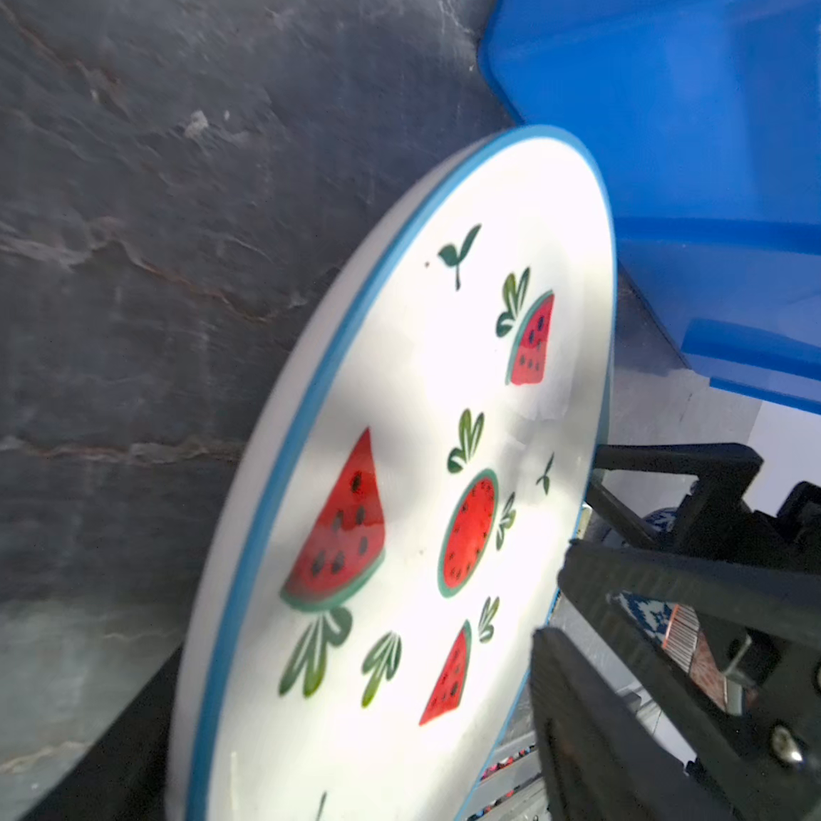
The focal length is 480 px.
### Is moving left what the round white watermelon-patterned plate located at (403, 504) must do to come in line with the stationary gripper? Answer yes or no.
yes

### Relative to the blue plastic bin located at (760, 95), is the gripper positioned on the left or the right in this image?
left

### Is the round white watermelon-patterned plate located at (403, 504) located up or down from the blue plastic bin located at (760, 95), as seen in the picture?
down

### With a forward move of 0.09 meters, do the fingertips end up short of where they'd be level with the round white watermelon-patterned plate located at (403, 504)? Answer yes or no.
no

